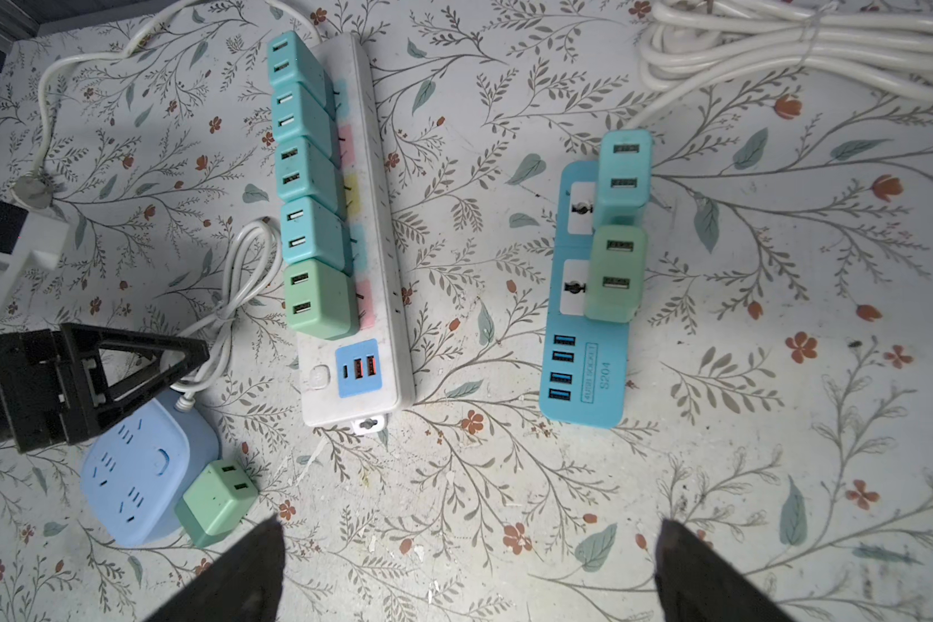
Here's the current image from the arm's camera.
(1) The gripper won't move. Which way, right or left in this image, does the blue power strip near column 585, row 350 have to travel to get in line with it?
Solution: left
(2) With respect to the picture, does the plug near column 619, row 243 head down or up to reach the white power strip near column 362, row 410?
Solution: down
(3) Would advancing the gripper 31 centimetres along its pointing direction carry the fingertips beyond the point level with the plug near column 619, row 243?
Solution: yes
